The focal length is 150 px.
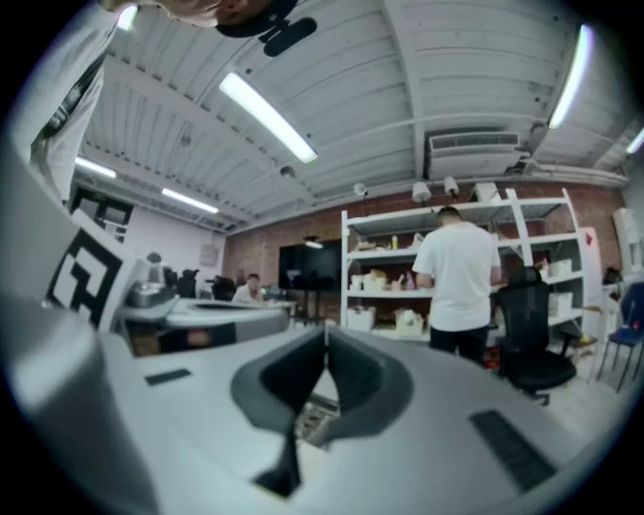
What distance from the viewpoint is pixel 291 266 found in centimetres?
241.3

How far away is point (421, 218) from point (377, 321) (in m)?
1.324

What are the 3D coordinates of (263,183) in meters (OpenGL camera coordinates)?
(-1.219, 1.355, -2.684)

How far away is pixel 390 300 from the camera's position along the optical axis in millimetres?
1945

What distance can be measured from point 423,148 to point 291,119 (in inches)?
65.50

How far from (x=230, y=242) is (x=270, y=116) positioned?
456.7cm

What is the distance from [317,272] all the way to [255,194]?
229.6cm

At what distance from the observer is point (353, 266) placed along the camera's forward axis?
218.8cm

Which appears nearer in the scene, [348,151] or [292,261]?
[348,151]

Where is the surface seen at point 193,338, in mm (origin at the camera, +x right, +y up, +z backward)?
(-96, -63, -81)

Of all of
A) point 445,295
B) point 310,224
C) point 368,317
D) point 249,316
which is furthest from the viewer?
point 310,224

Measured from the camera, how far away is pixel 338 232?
2651mm

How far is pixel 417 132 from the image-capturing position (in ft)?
4.261

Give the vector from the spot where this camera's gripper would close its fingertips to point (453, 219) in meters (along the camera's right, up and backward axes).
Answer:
(0.905, 0.286, -0.762)

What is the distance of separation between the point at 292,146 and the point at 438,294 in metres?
1.870

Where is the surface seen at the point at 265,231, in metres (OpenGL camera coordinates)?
(-1.561, 0.545, -3.736)

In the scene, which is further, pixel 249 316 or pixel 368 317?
pixel 368 317

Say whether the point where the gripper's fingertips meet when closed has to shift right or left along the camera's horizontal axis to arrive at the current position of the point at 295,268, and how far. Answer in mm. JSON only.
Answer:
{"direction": "left", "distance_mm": 473}

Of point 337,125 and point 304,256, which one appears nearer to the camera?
point 337,125

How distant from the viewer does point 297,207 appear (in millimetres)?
3199

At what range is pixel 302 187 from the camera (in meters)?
2.763

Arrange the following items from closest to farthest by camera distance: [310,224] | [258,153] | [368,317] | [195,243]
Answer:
[368,317]
[258,153]
[310,224]
[195,243]

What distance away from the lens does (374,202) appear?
244.2cm

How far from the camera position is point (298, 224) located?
319.1 centimetres

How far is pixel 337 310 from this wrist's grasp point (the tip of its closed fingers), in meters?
2.465

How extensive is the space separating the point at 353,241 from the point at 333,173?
4.075 feet

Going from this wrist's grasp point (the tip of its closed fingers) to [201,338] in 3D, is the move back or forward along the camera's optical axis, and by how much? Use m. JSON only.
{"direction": "back", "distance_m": 0.023}
